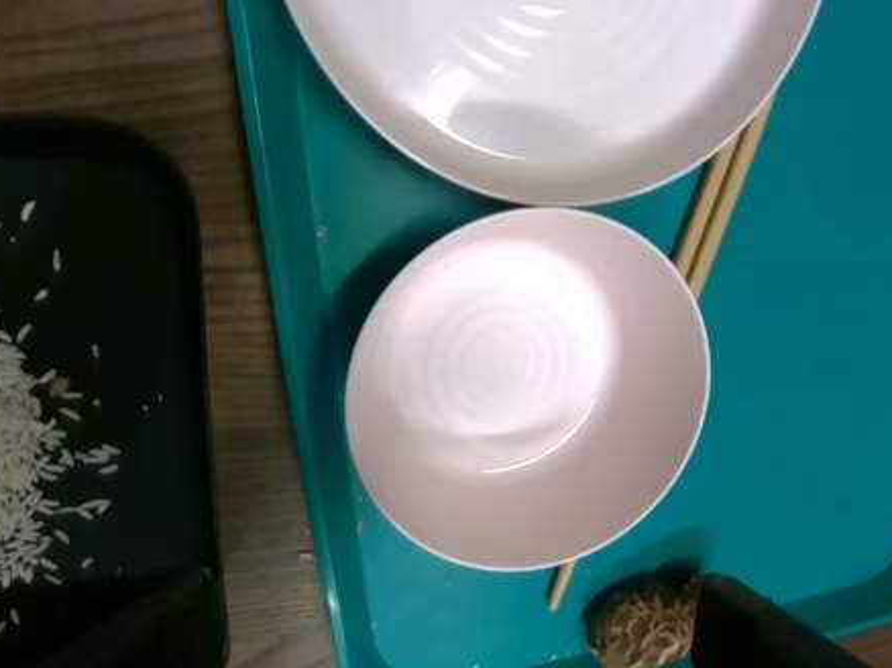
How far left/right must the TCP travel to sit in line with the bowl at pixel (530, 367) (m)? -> 0.026 right
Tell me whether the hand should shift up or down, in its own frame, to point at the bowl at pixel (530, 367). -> down
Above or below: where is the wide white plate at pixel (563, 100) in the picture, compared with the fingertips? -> above
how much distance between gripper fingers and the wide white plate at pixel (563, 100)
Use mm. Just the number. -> 185
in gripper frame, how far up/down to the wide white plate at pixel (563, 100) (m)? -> 0.055 up
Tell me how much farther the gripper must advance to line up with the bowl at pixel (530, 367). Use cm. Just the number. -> 15.1
